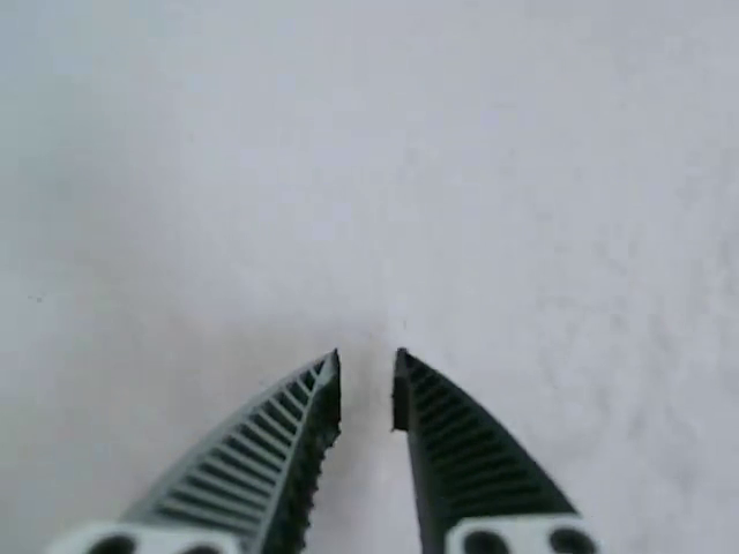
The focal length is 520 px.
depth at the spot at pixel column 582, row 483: 13.0 centimetres
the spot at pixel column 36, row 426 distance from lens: 14.7 centimetres
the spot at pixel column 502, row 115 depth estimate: 15.6 centimetres
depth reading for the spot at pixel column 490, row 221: 14.9 centimetres
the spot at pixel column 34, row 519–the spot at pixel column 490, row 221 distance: 15.0 centimetres
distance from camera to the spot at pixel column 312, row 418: 10.3 centimetres
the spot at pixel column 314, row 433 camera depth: 10.2 centimetres
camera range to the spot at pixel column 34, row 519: 14.1 centimetres
